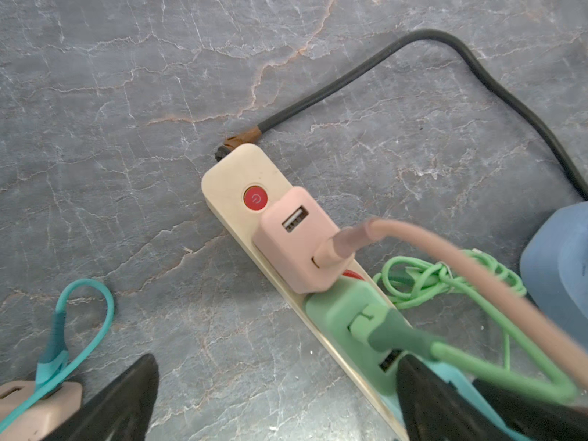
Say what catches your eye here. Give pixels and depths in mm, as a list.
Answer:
- pink USB charger block (294, 243): 101 mm
- blue rounded socket block (569, 275): 190 mm
- pale green charger block (340, 309): 100 mm

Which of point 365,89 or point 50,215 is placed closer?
point 50,215

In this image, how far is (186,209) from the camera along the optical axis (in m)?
0.17

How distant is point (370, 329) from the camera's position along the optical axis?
96 millimetres

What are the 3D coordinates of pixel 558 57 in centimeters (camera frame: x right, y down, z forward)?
(27.4, -15.9, 27.8)

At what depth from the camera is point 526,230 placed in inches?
8.96

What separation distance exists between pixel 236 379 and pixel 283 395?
0.106 ft

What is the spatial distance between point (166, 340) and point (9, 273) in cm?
10.3

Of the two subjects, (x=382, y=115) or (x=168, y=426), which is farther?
(x=382, y=115)

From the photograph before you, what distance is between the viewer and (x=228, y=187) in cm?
14.9

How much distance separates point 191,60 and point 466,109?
245 mm

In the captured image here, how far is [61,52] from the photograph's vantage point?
0.17 m

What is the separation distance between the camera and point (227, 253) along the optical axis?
0.17m

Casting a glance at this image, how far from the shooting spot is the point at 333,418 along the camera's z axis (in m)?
0.17

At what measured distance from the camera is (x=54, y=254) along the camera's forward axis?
14.6 centimetres

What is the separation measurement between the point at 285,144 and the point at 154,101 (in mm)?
102

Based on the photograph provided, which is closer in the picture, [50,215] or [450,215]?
[50,215]

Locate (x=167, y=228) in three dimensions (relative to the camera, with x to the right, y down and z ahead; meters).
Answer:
(-0.088, 0.005, 0.164)
